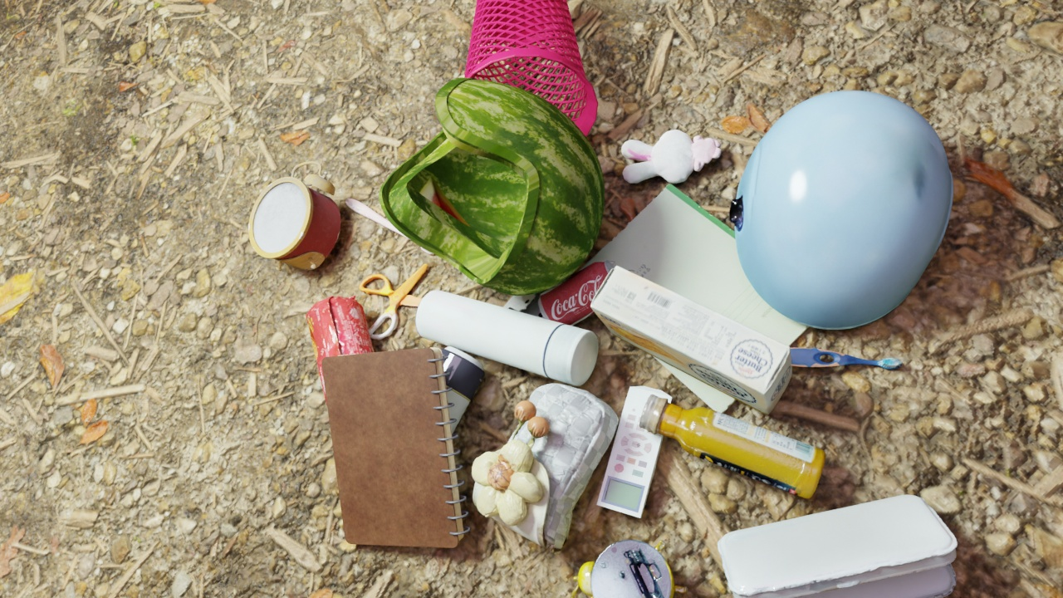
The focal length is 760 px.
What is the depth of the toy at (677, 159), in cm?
97.3
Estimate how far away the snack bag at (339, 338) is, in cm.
97.8
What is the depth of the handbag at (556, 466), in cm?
83.1
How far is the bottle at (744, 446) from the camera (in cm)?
80.1
